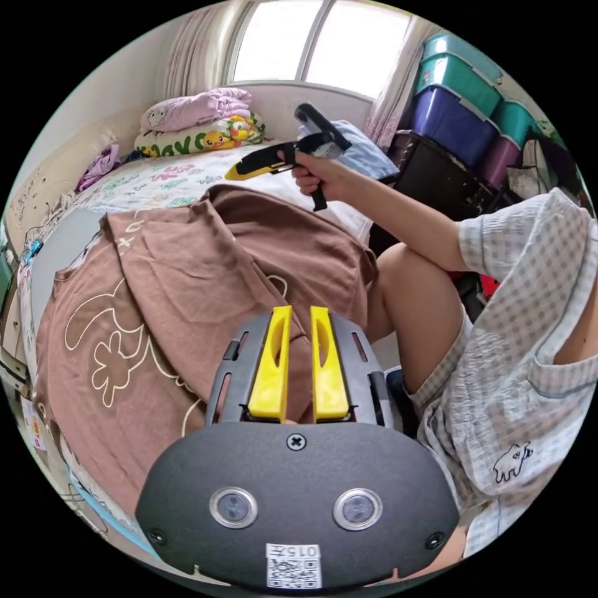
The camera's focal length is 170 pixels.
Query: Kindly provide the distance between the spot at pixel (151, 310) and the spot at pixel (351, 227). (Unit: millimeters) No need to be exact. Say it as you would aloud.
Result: four hundred sixty-six millimetres
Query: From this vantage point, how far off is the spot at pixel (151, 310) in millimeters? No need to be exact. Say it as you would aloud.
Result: two hundred sixteen millimetres
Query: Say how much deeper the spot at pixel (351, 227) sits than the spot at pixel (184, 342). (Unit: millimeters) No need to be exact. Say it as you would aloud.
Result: two hundred five millimetres
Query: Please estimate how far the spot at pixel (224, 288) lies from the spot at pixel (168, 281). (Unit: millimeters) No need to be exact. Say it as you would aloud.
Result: one hundred eleven millimetres
